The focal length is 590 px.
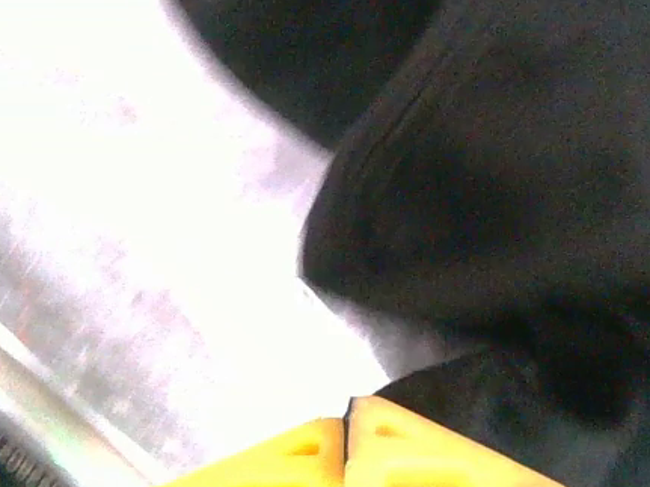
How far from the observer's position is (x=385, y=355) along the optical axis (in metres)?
0.189

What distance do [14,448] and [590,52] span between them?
0.757ft

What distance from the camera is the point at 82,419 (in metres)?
0.207

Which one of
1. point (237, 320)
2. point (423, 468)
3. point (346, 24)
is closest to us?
point (423, 468)

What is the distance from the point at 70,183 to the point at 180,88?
1.78 inches

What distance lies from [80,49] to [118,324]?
8.6 centimetres

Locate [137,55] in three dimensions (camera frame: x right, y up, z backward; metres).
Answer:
(-0.052, 0.053, -0.164)

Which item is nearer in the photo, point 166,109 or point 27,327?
point 166,109

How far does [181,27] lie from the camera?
16.1 cm

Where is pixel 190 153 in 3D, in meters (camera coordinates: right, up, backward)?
(-0.039, 0.026, -0.173)

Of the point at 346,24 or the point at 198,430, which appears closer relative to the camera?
the point at 346,24

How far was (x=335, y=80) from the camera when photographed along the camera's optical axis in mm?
170

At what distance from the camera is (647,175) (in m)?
0.178

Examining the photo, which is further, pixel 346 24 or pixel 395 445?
pixel 346 24

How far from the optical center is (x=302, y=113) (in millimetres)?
169

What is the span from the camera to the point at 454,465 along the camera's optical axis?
73mm

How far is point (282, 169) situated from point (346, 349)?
61 millimetres

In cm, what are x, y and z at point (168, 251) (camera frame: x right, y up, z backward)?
(-4.8, -0.2, -18.4)

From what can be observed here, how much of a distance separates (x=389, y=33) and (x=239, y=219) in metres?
0.071

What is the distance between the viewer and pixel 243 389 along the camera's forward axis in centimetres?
19.8

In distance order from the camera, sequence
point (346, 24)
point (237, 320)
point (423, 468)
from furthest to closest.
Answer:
point (237, 320) → point (346, 24) → point (423, 468)

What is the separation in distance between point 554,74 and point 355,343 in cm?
10.3

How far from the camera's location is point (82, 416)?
0.678ft
